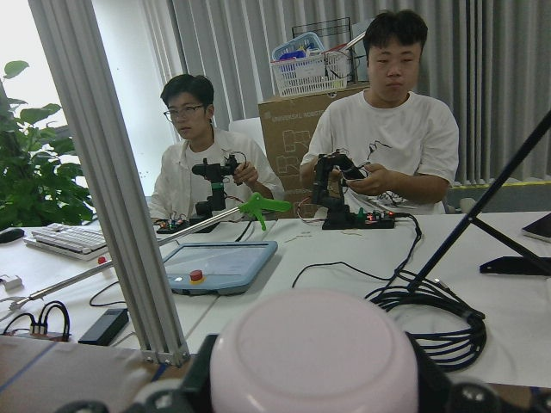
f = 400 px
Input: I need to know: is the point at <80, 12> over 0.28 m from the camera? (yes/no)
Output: Yes
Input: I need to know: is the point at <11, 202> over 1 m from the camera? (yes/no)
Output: Yes
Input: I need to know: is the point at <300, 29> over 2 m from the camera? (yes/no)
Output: Yes
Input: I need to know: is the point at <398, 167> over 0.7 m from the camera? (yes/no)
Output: Yes
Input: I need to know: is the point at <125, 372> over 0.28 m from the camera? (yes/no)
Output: Yes
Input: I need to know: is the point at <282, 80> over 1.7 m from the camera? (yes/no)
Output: Yes
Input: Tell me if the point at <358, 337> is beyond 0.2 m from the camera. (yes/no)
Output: No
